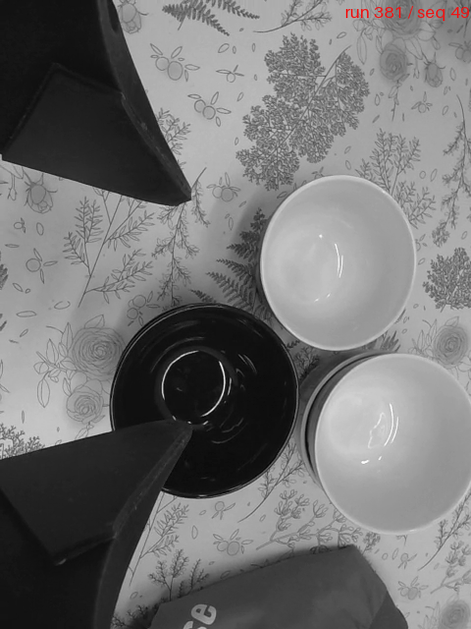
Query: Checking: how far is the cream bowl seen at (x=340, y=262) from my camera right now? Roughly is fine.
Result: The camera is 0.32 m from the cream bowl seen at (x=340, y=262).
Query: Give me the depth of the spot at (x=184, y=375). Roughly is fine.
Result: I'd estimate 0.27 m.
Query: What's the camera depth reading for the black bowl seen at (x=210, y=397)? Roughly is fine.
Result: Depth: 0.27 m.
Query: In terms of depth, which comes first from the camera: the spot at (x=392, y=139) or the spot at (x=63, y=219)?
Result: The nearer one is the spot at (x=63, y=219).
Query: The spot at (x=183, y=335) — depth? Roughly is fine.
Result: Its depth is about 0.25 m.
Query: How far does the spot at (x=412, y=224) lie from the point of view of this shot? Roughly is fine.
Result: 0.34 m from the camera.
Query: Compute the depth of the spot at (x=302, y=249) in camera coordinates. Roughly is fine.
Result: Estimated at 0.31 m.
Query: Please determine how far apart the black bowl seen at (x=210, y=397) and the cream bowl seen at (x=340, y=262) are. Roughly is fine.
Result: Straight line: 0.15 m.
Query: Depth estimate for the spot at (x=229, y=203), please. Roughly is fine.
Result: The spot at (x=229, y=203) sits about 0.30 m away.
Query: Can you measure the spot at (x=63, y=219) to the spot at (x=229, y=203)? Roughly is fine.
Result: I'd say 0.12 m.
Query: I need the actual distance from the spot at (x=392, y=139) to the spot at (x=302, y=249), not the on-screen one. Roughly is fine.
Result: The distance is about 0.12 m.
